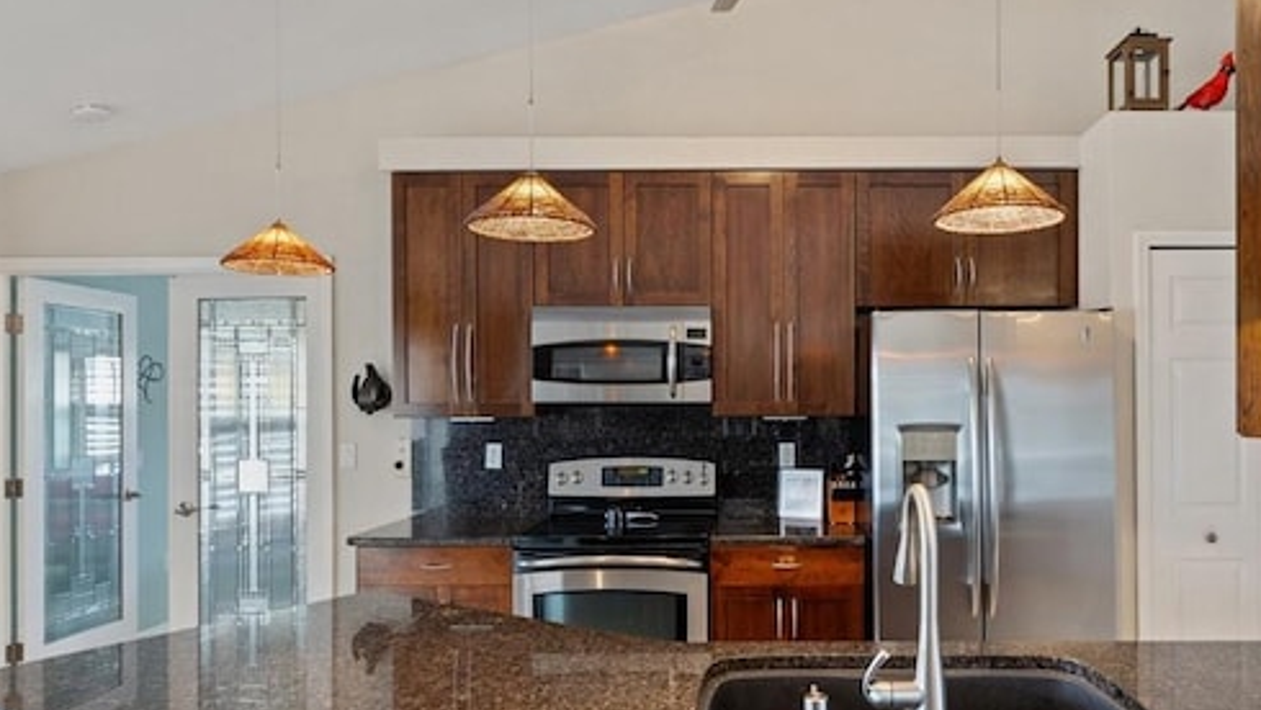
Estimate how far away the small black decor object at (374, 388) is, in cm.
417.2
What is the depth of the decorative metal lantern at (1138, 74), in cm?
366.2
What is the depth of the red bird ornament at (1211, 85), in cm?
358.4
